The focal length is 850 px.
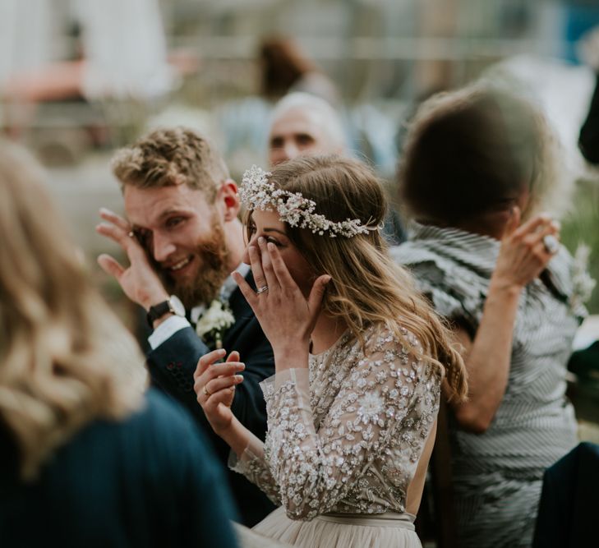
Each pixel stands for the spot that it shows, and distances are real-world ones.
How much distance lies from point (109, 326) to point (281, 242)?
2.87ft

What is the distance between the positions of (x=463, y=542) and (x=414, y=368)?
3.29 ft

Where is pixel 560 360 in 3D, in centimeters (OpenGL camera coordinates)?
(86, -28, -278)

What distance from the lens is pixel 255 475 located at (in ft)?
7.20

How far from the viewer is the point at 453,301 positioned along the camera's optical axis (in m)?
2.62

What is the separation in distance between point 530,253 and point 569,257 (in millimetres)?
624

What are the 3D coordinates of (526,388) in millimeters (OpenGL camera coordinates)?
(718, -362, -2686)

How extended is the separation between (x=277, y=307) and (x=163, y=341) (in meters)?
0.51

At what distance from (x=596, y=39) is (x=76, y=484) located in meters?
4.96

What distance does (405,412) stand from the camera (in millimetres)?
1923

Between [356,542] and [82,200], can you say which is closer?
[356,542]

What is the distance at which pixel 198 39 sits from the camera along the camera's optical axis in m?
10.6

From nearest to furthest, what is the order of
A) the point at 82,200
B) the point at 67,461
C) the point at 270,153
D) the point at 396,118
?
the point at 67,461
the point at 270,153
the point at 82,200
the point at 396,118

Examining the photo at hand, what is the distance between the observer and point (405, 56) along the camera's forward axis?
8.89 m

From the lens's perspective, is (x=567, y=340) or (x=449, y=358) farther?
(x=567, y=340)

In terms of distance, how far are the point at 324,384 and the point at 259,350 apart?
38 centimetres

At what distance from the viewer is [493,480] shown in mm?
2645

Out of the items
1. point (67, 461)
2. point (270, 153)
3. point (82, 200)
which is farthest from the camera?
point (82, 200)

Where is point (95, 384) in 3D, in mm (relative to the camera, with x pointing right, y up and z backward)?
(-281, -153, -1168)

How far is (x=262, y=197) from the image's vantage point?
2.11 meters

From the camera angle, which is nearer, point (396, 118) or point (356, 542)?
point (356, 542)

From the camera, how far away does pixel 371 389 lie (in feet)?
6.24

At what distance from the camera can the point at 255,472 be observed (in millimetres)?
2191
